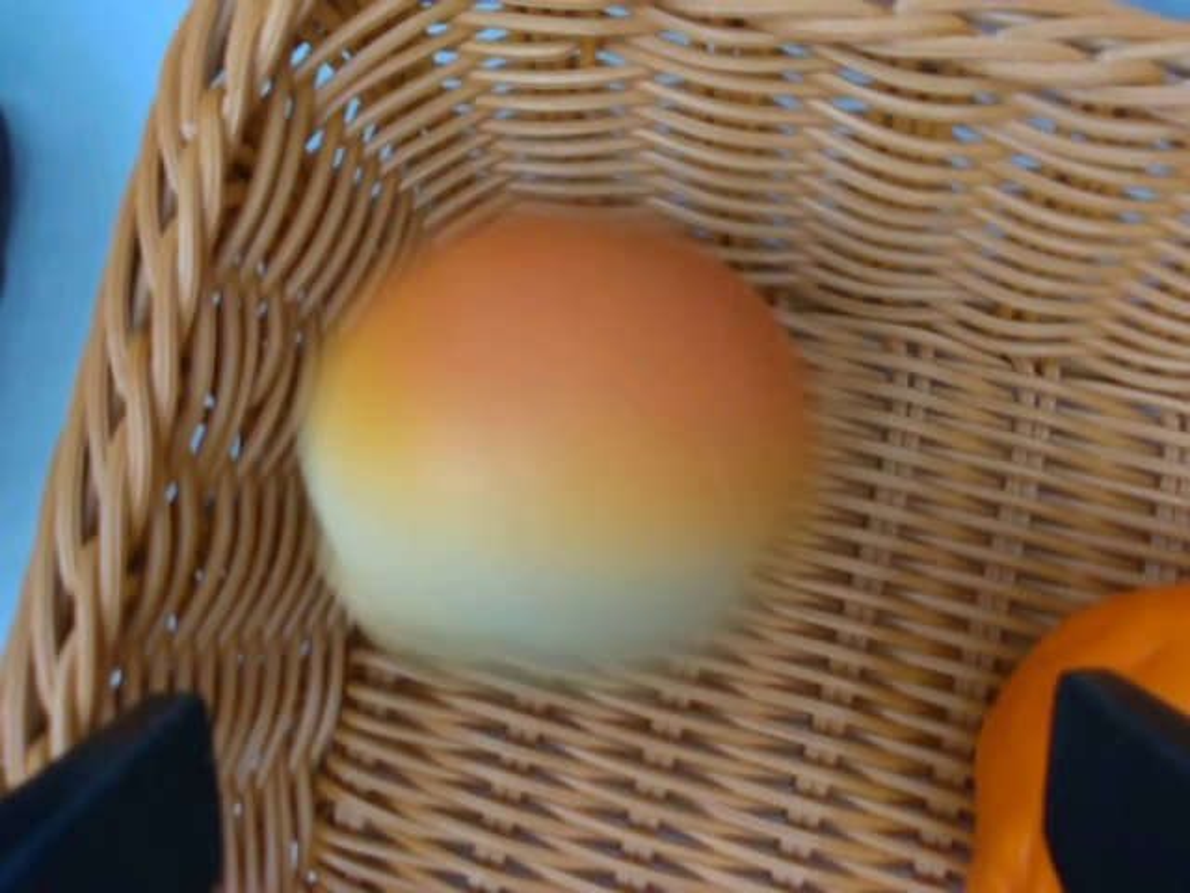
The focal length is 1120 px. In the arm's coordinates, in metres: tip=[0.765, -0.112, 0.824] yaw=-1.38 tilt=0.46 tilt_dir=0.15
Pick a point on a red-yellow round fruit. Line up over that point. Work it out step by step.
Red-yellow round fruit: at (560, 438)
Where the gripper would land: (606, 650)
Offset right in the picture ~ -0.007 m
Offset up in the picture ~ 0.035 m
Picture right, in the arm's axes = (cos(yaw), sin(yaw)) = (cos(-1.38), sin(-1.38)) = (0.190, -0.982)
Picture up, in the arm's axes = (-sin(yaw), cos(yaw)) = (0.982, 0.190)
Move = offset right * picture right + offset up * picture up = -0.007 * (0.190, -0.982) + 0.035 * (0.982, 0.190) = (0.033, 0.014) m
Target = tip + move = (0.765, -0.112) + (0.033, 0.014) = (0.798, -0.098) m
Length of the move = sqrt(0.033**2 + 0.014**2) = 0.036 m
Lined up before moving (within 0.02 m)? 0.036 >= 0.02, so no
